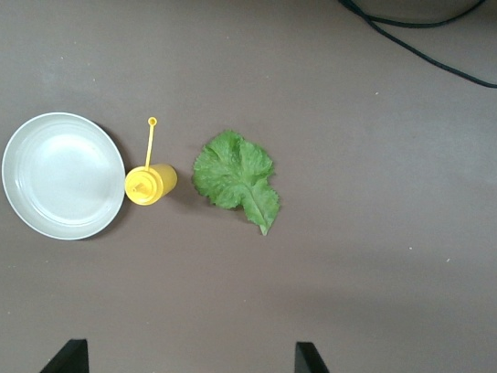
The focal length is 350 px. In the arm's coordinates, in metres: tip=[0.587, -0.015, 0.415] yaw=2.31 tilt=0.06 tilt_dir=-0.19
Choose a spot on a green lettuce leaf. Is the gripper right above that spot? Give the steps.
Green lettuce leaf: pixel (232, 168)
Going straight down, the gripper lands at: (221, 218)
Error right in the image: about 0.018 m
Error up in the image: about 0.080 m
Image right, in the arm's axes = (cos(yaw), sin(yaw)) = (cos(2.31), sin(2.31)) = (-0.674, 0.739)
Image up, in the arm's axes = (-sin(yaw), cos(yaw)) = (-0.739, -0.674)
Move = error right * image right + error up * image up = 0.018 * (-0.674, 0.739) + 0.080 * (-0.739, -0.674) = (-0.071, -0.041) m
New position = tip + move = (0.587, -0.015) + (-0.071, -0.041) = (0.516, -0.056) m
Length of the move = sqrt((-0.071)^2 + (-0.041)^2) = 0.082 m
Lined up (within 0.02 m)? 0.082 >= 0.02, so no
